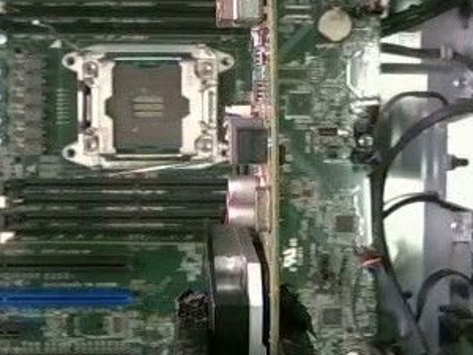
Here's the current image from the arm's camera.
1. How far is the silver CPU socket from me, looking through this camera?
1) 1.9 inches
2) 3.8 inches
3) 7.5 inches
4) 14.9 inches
4
